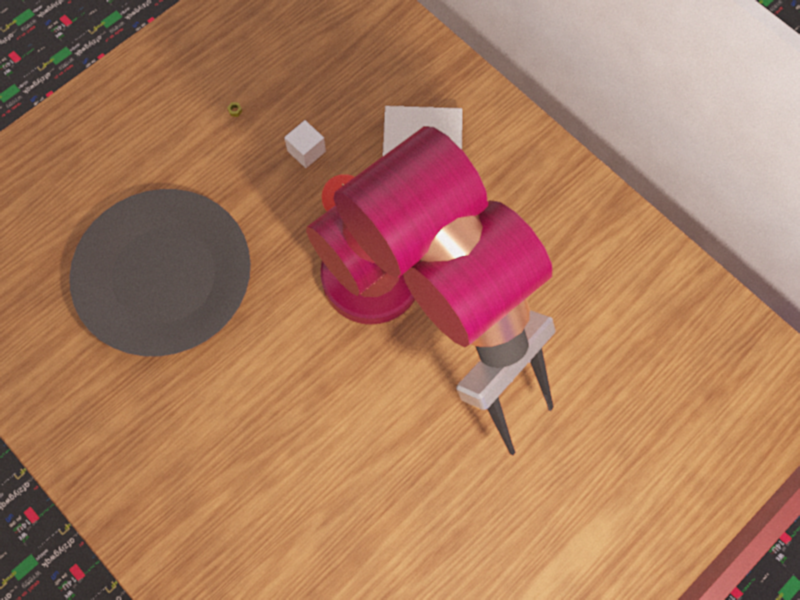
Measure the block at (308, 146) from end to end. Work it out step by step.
True span ≈ 5.3 cm
Opposite edges: (292, 131), (318, 156)
Span in pixels = √((318 − 292)² + (156 − 131)²) = 36 px
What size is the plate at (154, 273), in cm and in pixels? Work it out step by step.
True span ≈ 25.6 cm
Opposite edges: (73, 301), (246, 243)
Span in pixels = √((246 − 73)² + (301 − 243)²) = 182 px
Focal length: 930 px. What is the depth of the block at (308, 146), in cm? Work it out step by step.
Distance = focal length × true span ÷ span in pixels = 930 × 5.3 ÷ 36 = 136.9 cm
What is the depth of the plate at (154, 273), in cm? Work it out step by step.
Distance = focal length × true span ÷ span in pixels = 930 × 25.6 ÷ 182 = 130.8 cm
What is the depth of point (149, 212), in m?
1.370
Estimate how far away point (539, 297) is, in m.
1.339
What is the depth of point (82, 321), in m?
1.301
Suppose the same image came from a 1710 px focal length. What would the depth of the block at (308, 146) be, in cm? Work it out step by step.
Distance = focal length × true span ÷ span in pixels = 1710 × 5.3 ÷ 36 = 251.8 cm
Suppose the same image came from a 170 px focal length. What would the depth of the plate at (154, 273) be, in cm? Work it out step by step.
Distance = focal length × true span ÷ span in pixels = 170 × 25.6 ÷ 182 = 23.9 cm
